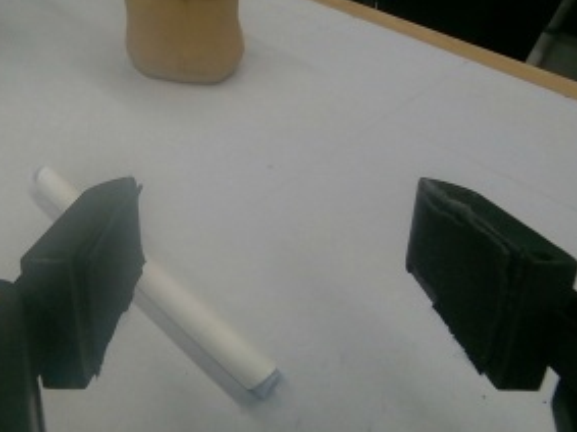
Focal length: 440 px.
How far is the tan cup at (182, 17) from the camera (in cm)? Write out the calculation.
Physical size ≈ 7.2 cm
Edges: (127, 17), (237, 17)
Size in the image = 237 - 127 = 110 px
Distance from the camera = focal length × physical size / size in the image = 440 × 7.2 / 110 = 28.8 cm
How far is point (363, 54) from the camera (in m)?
0.38
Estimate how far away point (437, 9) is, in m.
1.69
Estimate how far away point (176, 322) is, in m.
0.16
